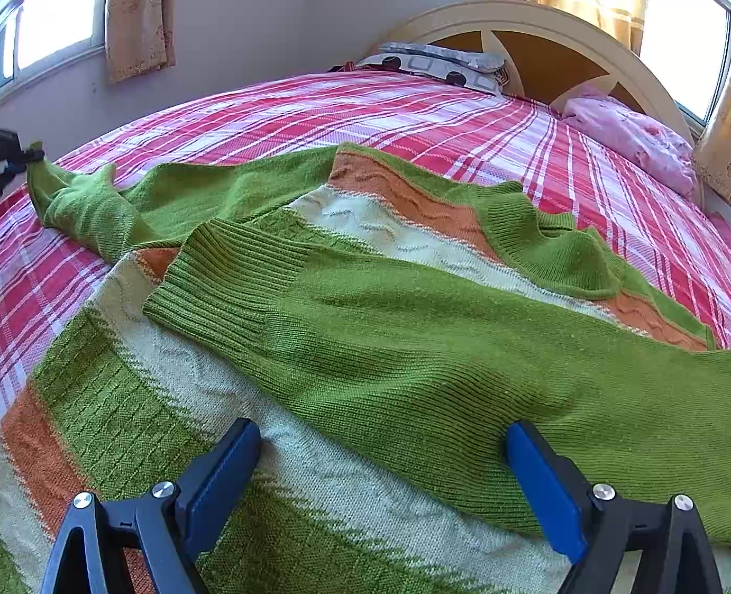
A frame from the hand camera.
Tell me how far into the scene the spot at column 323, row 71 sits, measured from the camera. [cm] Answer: 162
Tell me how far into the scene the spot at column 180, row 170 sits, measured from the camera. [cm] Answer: 23
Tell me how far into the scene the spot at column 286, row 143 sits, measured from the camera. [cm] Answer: 30
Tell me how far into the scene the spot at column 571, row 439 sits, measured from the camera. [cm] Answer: 10
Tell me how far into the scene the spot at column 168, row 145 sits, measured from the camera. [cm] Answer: 34
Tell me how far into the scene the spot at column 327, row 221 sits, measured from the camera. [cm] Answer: 19
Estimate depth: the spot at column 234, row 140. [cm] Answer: 32
